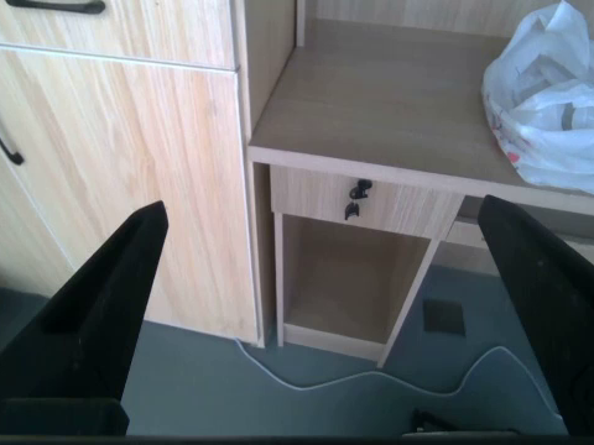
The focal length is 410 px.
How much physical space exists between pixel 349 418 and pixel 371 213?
60.4cm

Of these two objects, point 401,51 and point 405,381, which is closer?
point 401,51

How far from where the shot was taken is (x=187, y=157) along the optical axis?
0.624m

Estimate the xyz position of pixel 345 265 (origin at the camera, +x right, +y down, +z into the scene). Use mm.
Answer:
(136, 122, 1138)

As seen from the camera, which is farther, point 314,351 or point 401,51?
point 314,351

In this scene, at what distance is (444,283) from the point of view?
1.231 metres

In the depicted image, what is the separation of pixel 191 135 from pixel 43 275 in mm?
663

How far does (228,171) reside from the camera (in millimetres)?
631

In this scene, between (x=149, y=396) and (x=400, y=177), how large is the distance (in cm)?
83.2

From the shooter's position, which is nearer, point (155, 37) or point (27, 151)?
point (155, 37)

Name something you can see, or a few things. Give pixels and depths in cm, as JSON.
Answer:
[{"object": "bag", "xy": [568, 105], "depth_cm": 52.9}]

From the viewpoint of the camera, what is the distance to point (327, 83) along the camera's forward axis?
27.80 inches

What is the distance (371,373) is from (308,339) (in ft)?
0.619

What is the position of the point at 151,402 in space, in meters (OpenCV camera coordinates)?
(-0.363, 0.450, 0.987)

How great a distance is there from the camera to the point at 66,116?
1.987 ft

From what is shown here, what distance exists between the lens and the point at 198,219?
72.1cm

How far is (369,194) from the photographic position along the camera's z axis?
627mm

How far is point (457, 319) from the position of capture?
1.161m
